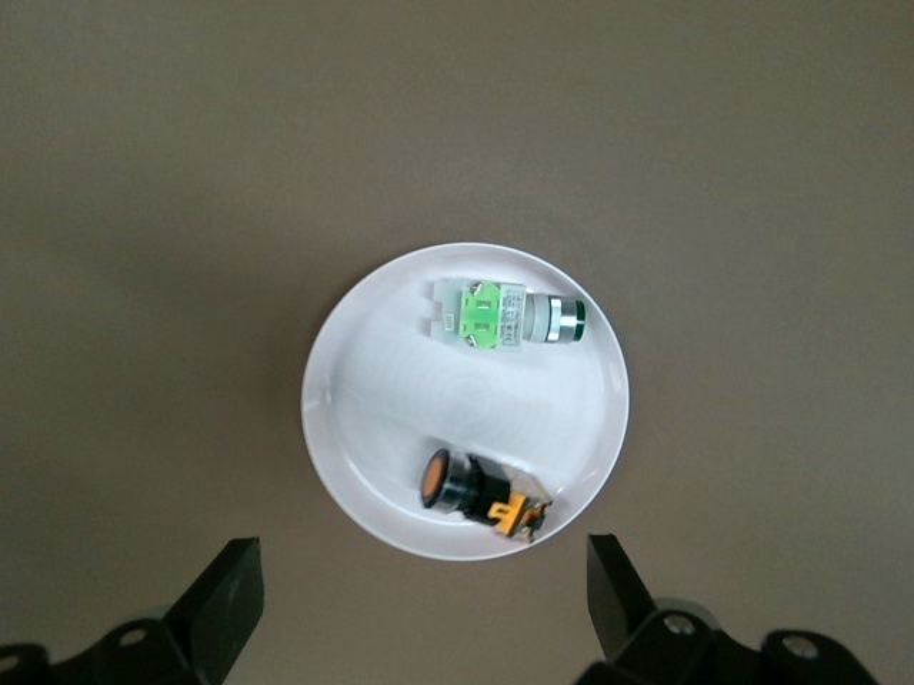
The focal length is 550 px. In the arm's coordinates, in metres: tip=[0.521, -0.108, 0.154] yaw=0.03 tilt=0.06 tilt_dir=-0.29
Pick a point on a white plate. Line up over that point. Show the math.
White plate: at (392, 396)
Going straight down, the gripper lands at: (424, 408)
Offset right in the picture: about -0.018 m
Offset up in the picture: about 0.008 m
Picture right, in the arm's axes = (cos(yaw), sin(yaw)) = (cos(0.03), sin(0.03)) = (1.000, 0.030)
Picture up, in the arm's axes = (-sin(yaw), cos(yaw)) = (-0.030, 1.000)
Move = offset right * picture right + offset up * picture up = -0.018 * (1.000, 0.030) + 0.008 * (-0.030, 1.000) = (-0.018, 0.007) m
Goal = tip + move = (0.521, -0.108) + (-0.018, 0.007) = (0.503, -0.101) m
Distance to move = sqrt((-0.018)^2 + 0.007^2) = 0.019 m
Lined up to begin with (within 0.02 m)? 0.019 < 0.02, so yes
